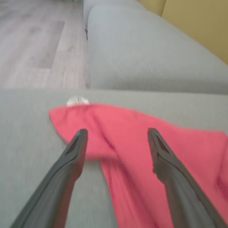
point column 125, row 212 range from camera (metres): 0.150
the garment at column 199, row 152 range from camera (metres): 0.191
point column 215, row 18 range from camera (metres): 0.794
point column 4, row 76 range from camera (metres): 0.937
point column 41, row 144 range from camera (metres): 0.201
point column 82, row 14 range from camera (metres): 2.286
